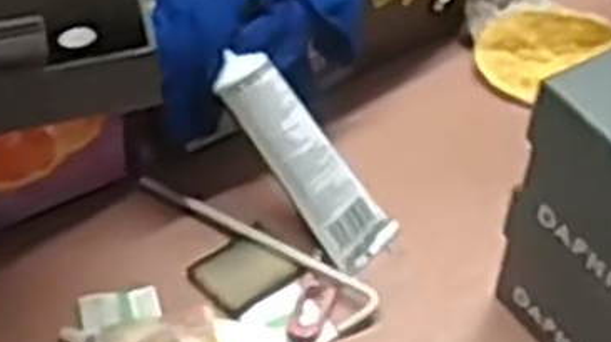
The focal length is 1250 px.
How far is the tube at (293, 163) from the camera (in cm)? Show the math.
Edge pixels: (223, 57), (376, 255)
Physical size: about 15.0 cm
Apparent size = sqrt((376 - 223)^2 + (255 - 57)^2) = 250 px
Depth = focal length * physical size / apparent size = 1250 * 15.0 / 250 = 75.0 cm
